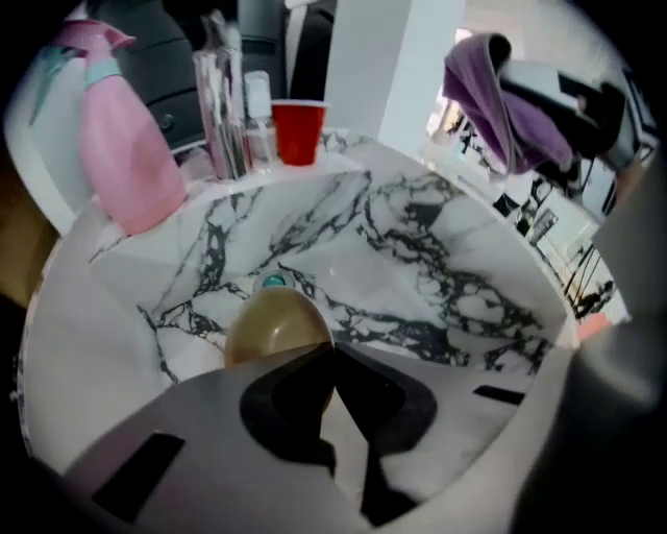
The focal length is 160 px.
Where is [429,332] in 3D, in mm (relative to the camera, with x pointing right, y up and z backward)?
(150, -98, -209)

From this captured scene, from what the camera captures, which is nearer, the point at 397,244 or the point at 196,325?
the point at 196,325

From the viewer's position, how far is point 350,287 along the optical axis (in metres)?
0.24

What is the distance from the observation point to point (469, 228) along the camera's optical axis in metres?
0.15

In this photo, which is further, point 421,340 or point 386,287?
point 386,287

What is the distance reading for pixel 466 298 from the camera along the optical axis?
7.01 inches

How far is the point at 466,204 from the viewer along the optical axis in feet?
0.46

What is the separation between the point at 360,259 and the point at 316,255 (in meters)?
0.08

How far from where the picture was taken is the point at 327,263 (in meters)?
0.27

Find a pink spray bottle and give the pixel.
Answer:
(120, 156)

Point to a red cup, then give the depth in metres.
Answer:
[298, 130], 0.146 metres

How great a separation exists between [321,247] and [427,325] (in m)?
0.22

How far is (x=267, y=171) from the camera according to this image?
16.6 cm

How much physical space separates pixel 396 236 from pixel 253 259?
22.5 cm

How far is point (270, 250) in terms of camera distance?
22.6 centimetres

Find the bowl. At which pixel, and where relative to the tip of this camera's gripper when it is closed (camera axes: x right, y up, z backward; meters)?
(273, 323), offset (-0.058, 0.006, -0.017)

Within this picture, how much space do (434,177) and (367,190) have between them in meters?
0.12

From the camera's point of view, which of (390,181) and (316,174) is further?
(390,181)

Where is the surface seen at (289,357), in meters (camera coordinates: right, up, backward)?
(-0.025, -0.052, -0.083)

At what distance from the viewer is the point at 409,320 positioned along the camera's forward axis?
0.717 feet
